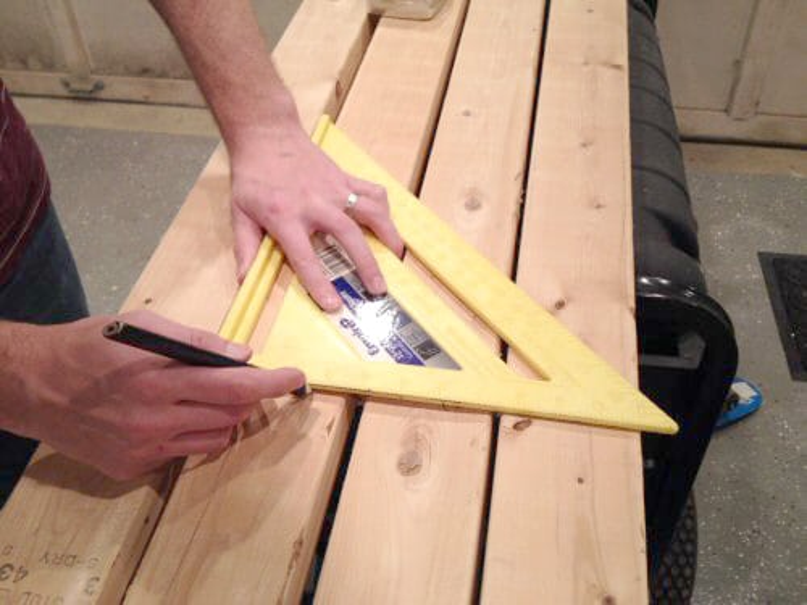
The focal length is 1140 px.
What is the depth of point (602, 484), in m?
0.806
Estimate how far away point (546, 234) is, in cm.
96.7
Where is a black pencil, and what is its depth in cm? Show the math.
Position in the image: (175, 349)
Opposite edges: (104, 326), (307, 389)
Size in pixels = √((307 - 104)² + (389 - 326)²) = 213 px
Real size ≈ 14.0 cm
Depth = focal length · real size / size in pixels = 1140 · 14.0 / 213 = 74.9 cm
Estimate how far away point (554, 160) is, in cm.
103.9
